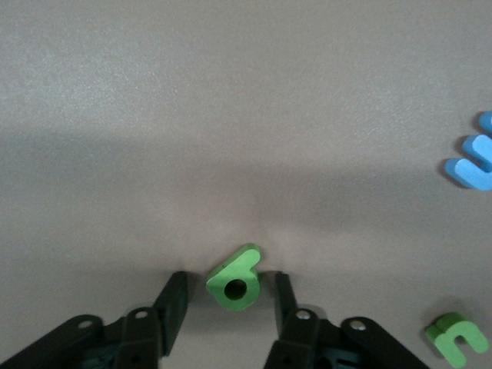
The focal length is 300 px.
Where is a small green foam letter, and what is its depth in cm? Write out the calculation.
Position in the image: (233, 282)
Opposite edges: (226, 260), (256, 298)
Apparent span = √((256 − 226)² + (298 − 260)²) = 48 px
True span ≈ 2.5 cm
Depth = focal length × true span / apparent span = 300 × 2.5 / 48 = 15.6 cm
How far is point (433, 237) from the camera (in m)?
0.155
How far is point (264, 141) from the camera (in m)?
0.145
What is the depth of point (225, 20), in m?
0.136
